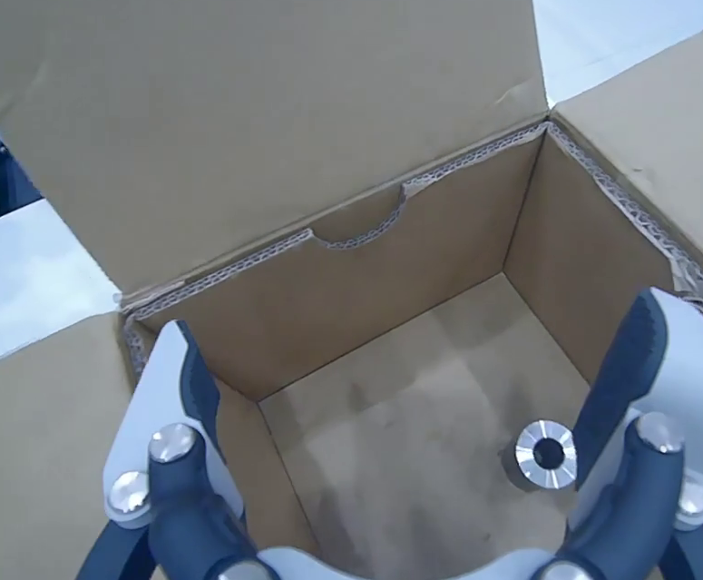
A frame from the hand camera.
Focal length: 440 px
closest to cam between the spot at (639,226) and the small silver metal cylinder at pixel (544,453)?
The spot at (639,226)

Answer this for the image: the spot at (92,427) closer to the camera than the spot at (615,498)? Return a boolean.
False

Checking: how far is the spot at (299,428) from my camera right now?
About 12.5 inches

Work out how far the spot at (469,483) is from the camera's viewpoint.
About 11.2 inches

